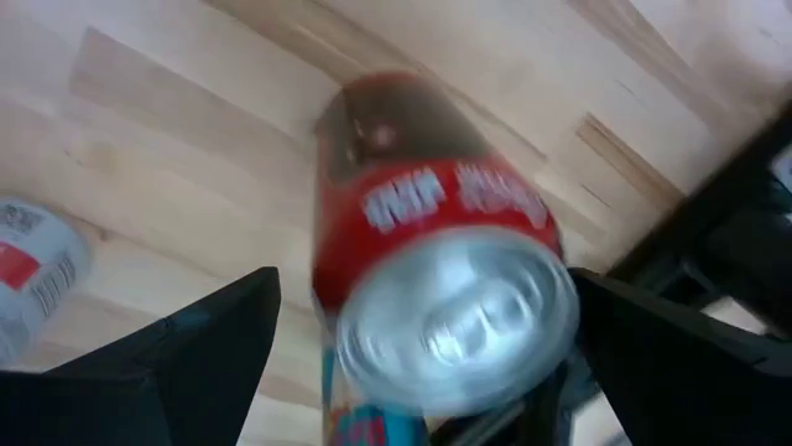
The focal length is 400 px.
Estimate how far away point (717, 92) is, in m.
0.201
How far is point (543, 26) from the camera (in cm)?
17.4
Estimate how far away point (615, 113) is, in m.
0.200
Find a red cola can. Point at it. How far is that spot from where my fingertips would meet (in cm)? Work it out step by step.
Where the fingertips would meet: pixel (432, 288), depth ≈ 10.9 cm
Red cola can: pixel (443, 289), depth ≈ 8.4 cm
Forward = object depth − fingertip depth = 8.4 − 10.9 = -2.5 cm
Right of the fingertips ≈ 0.0 cm
Down from the fingertips ≈ -0.4 cm
Distance = √(forward² + right² + down²) = √((-2.5)² + 0.0² + (-0.4)²) = 2.5 cm
